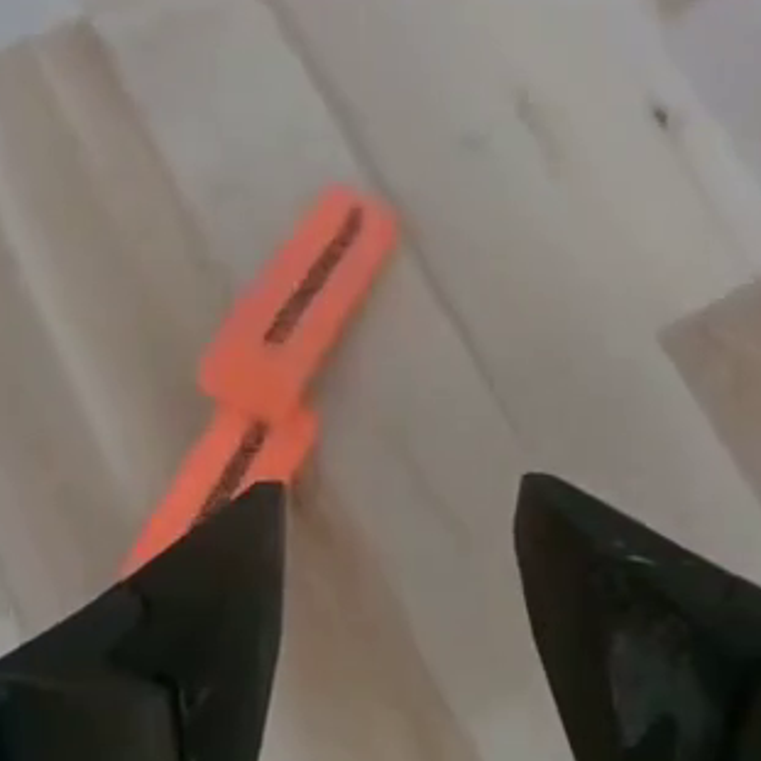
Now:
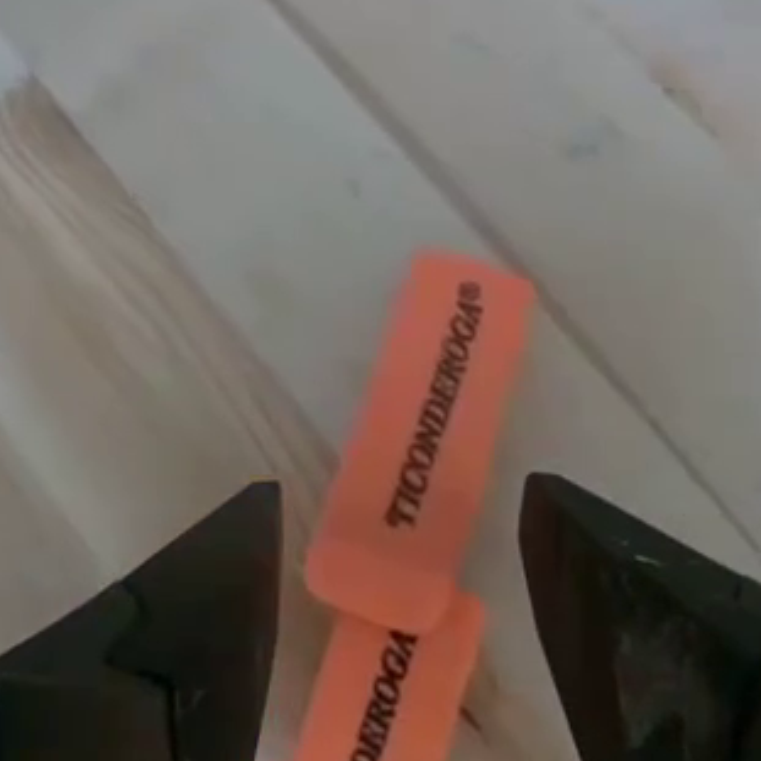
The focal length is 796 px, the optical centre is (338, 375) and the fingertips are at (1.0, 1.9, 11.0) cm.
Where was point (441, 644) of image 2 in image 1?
[284, 432]
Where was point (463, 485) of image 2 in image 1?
[320, 330]
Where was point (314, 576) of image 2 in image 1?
[204, 375]
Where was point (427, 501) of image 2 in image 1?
[293, 333]
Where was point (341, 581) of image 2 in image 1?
[225, 375]
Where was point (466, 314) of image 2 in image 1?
[350, 225]
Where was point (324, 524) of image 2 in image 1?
[218, 339]
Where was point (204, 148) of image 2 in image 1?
[196, 87]
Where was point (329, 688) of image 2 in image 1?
[203, 452]
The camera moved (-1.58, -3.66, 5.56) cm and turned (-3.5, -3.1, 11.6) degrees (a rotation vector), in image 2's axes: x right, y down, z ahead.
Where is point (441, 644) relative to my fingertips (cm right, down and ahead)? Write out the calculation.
Same point in image 1: (284, 432)
Lens distortion: small
Without the rotation = (284, 432) rotated by (3.5, 3.1, -11.6) degrees = (335, 389)
Disparity in y = 389 − 644 = -255 px
Pixels from centre = 389 − 375 = 14 px
Depth = (focal length × move down − pixels from centre × move ahead) ÷ disparity = (796 × (-3.66) − 14 × 5.56) ÷ (-255) = (-2913.36 − 77.84) ÷ (-255) = -2991.2 ÷ (-255) = 11.7 cm
Right of the camera = (x − centre x) × depth ÷ focal length = (441 − 338) × 11.7 ÷ 796 = 1.5 cm
Down from the camera = (y − centre y) × depth ÷ focal length = (644 − 375) × 11.7 ÷ 796 = 4.0 cm
From the fingertips = (right, down, depth) − fingertips = (1.5, 4.0, 11.7) − (1.0, 1.9, 11.0) = (0.5, 2.1, 0.7) cm
Between the fingers? no
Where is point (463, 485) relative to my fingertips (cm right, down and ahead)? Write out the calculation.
Same point in image 1: (320, 330)
Lens distortion: small
Without the rotation = (320, 330) rotated by (3.5, 3.1, -11.6) degrees = (349, 282)
Disparity in y = 282 − 485 = -203 px
Pixels from centre = 282 − 375 = -93 px
Depth = (focal length × move down − pixels from centre × move ahead) ÷ disparity = (796 × (-3.66) − (-93) × 5.56) ÷ (-203) = (-2913.36 − (-517.08)) ÷ (-203) = -2396.28 ÷ (-203) = 11.8 cm
Right of the camera = (x − centre x) × depth ÷ focal length = (463 − 338) × 11.8 ÷ 796 = 1.9 cm
Down from the camera = (y − centre y) × depth ÷ focal length = (485 − 375) × 11.8 ÷ 796 = 1.6 cm
From the fingertips = (right, down, depth) − fingertips = (1.9, 1.6, 11.8) − (1.0, 1.9, 11.0) = (0.9, -0.3, 0.8) cm
Between the fingers? maybe
